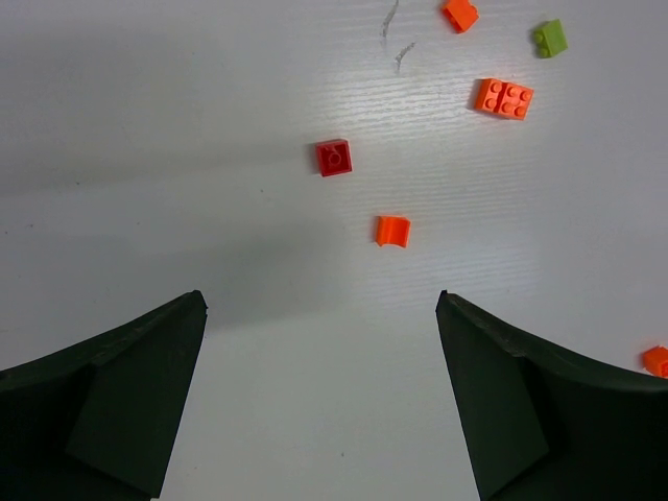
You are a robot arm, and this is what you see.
Suppose the robot spins its wrist half a turn around the camera's viewing axis. Would the lime-green brick located at (548, 36) then appear right or left of the orange lego located at (392, 229)?
Options: left | right
left
If this picture were projected onto a screen, which side would the lime-green brick located at (548, 36) be on for the audience in front: right or left?
Options: left | right
right
If you read the image row by row starting at the top edge, which of the orange lego located at (392, 229) or the red lego located at (332, 153) comes up first?
Options: the red lego | the orange lego
the red lego
Compared with the orange lego located at (392, 229), does the red lego located at (332, 153) have more room between it and the photo's top edge?
Options: yes | no
no
